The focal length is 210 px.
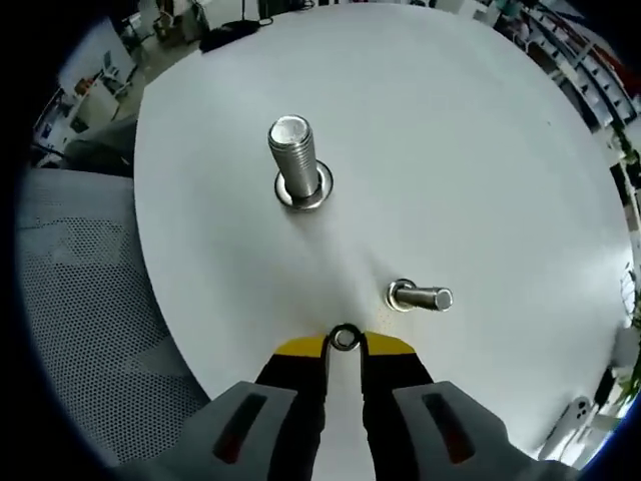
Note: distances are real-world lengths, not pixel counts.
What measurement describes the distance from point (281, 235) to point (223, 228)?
0.147ft

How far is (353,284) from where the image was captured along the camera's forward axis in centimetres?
13.1

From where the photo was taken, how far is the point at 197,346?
0.118 meters

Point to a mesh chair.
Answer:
[71, 301]

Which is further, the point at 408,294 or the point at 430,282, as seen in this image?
the point at 430,282

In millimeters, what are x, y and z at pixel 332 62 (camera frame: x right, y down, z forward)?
(-5, -203, 178)

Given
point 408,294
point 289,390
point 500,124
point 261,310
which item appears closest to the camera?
point 289,390

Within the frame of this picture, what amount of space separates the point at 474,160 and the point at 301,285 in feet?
0.589

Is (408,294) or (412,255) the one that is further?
(412,255)

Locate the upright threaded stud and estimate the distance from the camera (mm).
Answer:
(293,160), 86 mm

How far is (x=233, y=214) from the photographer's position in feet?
0.454

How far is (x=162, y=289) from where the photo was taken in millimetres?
125

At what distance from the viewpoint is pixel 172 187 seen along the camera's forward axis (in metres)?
0.143

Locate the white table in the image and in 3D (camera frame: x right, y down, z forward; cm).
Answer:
(481,150), at (14.0, -8.8, 15.7)

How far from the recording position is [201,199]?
0.461ft

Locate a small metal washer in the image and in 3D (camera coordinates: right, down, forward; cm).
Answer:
(346, 337), at (0.6, 5.9, 12.2)

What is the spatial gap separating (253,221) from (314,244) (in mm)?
45

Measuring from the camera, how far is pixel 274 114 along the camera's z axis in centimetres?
15.8

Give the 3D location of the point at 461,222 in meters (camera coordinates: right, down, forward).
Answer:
(0.094, -0.014, 0.141)

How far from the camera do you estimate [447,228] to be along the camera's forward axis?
0.140 metres
